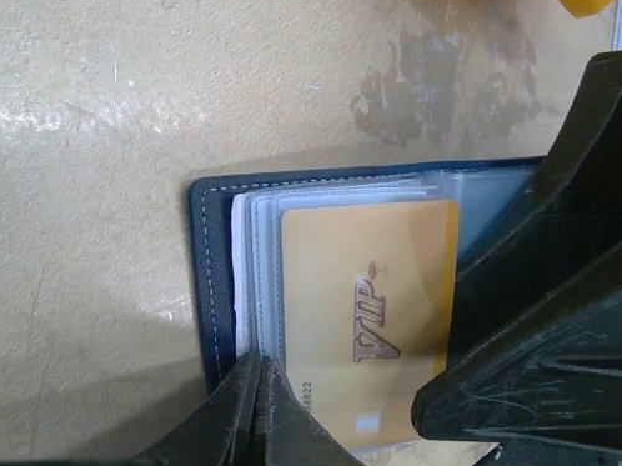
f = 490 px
Grasp planning: width of the card at (369,276)?
Answer: 5.4 centimeters
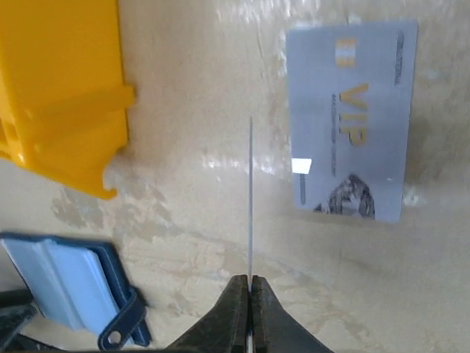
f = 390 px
Grasp planning: width of the grey card?
Answer: 5.2 centimeters
